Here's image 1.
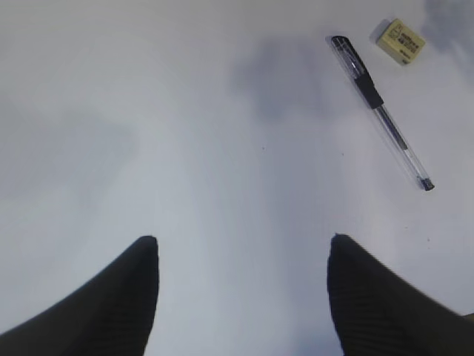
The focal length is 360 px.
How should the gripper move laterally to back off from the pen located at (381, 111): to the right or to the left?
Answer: left
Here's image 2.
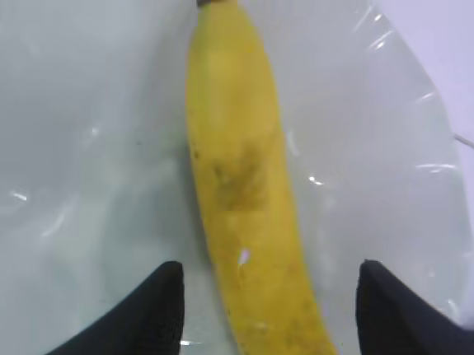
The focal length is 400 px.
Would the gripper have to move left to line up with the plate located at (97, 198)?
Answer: yep
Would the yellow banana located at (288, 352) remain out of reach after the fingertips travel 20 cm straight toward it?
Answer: nope
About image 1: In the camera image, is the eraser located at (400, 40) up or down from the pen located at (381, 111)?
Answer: up
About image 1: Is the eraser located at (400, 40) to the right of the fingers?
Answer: yep
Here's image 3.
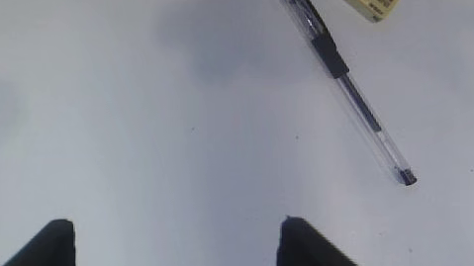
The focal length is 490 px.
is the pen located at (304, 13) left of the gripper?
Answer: nope
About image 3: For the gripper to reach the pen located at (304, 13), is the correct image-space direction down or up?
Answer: up
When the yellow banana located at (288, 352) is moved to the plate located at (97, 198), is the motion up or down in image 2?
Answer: up
